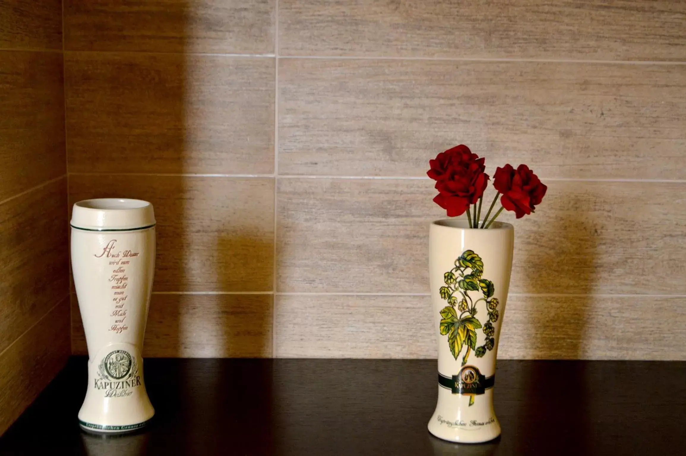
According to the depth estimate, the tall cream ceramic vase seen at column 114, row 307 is 4 feet from the camera.
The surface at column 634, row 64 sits 4 feet from the camera.
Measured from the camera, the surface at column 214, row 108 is 4 feet away.
